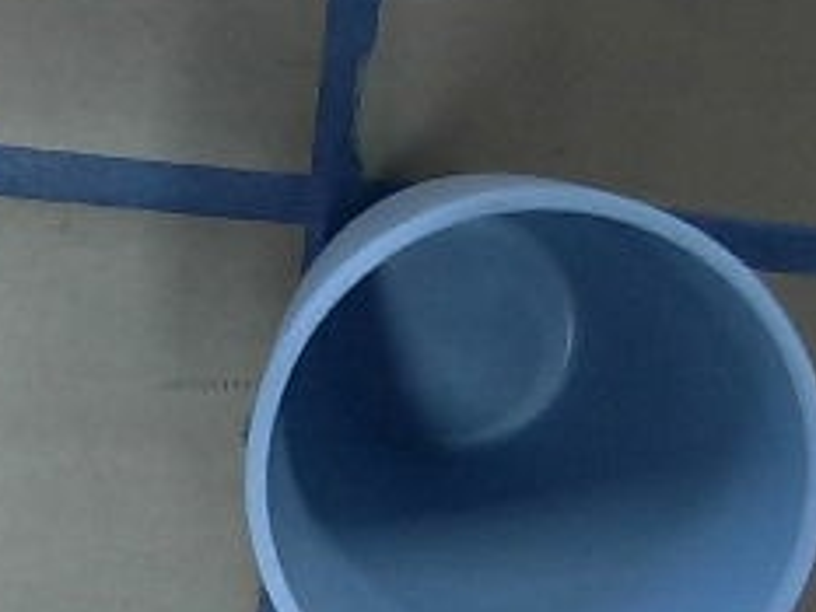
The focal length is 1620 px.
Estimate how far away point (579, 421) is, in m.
0.305
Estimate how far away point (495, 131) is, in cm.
31.2
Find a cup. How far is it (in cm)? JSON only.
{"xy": [537, 449], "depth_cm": 31.0}
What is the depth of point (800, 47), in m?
0.310
